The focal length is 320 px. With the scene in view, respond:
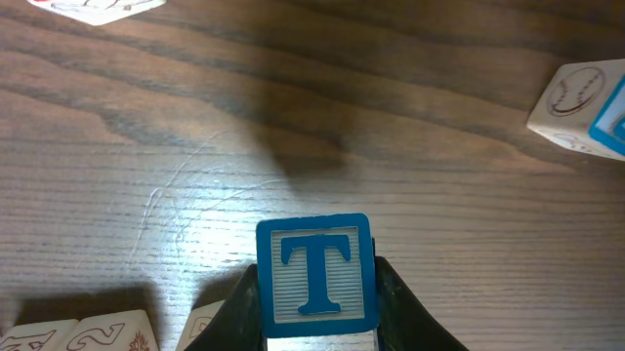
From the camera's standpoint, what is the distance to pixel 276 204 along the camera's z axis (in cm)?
14.1

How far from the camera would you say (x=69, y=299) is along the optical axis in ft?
0.472

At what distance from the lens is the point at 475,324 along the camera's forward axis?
0.552 feet

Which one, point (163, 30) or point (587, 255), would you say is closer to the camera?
point (163, 30)

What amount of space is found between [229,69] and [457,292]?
0.152 m

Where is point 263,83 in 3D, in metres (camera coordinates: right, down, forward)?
(-0.019, -0.036, 0.127)

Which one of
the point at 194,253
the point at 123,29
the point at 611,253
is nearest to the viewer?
the point at 123,29

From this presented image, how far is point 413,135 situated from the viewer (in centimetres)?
13.8

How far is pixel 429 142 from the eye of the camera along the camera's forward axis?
5.49 inches

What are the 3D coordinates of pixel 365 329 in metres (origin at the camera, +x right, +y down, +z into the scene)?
(0.014, 0.039, 0.080)

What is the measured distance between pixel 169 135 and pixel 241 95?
3.4 centimetres

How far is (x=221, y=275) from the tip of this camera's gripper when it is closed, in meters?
0.068

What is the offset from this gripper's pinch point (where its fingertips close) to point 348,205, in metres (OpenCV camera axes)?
(0.018, -0.021, 0.049)

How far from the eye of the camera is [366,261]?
3.29 inches

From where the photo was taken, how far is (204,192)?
13.6cm

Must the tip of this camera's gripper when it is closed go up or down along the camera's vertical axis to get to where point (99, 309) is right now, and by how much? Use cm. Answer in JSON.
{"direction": "down", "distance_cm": 2.9}

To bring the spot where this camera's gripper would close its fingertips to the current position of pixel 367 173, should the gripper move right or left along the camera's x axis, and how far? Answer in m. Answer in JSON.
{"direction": "right", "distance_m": 0.026}

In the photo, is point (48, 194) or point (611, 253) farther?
point (611, 253)

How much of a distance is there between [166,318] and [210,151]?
0.085m

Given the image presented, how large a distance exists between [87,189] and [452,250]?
168 millimetres

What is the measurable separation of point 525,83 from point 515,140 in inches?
0.99

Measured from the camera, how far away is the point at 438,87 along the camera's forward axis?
0.437ft

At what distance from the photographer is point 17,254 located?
5.37 inches

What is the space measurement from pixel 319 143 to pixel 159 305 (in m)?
0.107

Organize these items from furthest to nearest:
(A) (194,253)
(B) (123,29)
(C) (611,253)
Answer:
(C) (611,253) > (A) (194,253) > (B) (123,29)

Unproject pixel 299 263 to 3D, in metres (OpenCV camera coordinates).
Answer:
(-0.003, 0.024, 0.083)

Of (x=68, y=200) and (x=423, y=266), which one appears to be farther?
(x=423, y=266)
